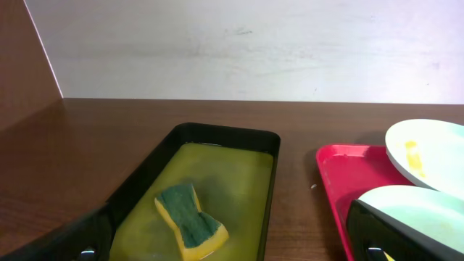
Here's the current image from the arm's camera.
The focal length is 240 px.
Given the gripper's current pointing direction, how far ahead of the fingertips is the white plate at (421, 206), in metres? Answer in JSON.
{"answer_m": 0.16}
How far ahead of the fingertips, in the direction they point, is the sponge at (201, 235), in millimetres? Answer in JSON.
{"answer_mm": 107}
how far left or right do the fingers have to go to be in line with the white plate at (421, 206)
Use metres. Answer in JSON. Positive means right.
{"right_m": 0.25}
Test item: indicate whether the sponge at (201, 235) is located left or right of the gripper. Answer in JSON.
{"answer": "left"}
